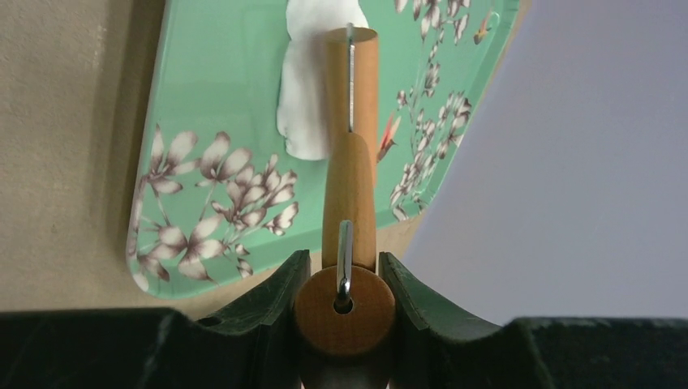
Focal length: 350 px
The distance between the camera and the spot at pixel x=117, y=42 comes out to 12.9 cm.
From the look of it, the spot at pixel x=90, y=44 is 12.3 cm from the camera.
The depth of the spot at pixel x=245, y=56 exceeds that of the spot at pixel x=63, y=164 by 4.0 cm.
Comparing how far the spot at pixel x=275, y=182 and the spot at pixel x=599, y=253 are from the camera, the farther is the spot at pixel x=599, y=253.
